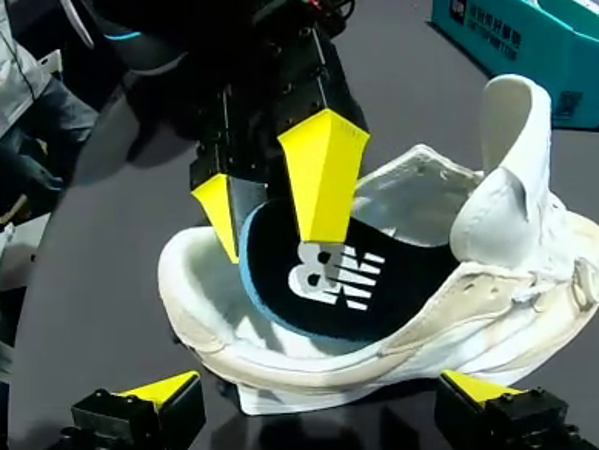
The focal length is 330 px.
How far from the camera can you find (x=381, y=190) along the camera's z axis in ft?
0.48

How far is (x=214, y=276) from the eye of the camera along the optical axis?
0.13 meters

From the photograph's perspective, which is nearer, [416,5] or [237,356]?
[237,356]

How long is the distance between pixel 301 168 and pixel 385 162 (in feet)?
0.69

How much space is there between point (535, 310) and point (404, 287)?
0.255 ft

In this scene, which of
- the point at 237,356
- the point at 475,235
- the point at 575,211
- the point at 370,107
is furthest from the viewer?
the point at 370,107

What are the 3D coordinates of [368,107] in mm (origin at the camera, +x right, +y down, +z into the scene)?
(77, -136, 352)

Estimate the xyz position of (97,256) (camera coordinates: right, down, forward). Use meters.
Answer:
(-0.198, 0.025, 0.275)

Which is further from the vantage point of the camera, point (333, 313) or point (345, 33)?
point (345, 33)

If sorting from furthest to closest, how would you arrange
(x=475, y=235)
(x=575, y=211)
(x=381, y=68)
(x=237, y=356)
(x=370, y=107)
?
(x=381, y=68) → (x=370, y=107) → (x=575, y=211) → (x=237, y=356) → (x=475, y=235)

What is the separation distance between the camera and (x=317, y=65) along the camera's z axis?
106 millimetres

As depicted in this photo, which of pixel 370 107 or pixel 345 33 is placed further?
pixel 345 33

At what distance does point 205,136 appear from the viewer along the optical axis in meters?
0.14

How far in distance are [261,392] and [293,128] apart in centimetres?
13.9

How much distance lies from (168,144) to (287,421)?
32.1cm

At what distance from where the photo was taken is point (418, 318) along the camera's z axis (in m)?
0.10

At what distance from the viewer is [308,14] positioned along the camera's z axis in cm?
11.5

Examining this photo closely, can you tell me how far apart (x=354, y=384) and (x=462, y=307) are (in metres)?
0.05

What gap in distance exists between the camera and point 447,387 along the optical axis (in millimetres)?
90

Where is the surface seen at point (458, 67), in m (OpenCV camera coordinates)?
(0.229, -0.243, 0.406)

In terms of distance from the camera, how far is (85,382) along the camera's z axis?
0.658ft

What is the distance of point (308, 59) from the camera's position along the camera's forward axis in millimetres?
109

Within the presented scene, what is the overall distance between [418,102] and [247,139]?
291 mm
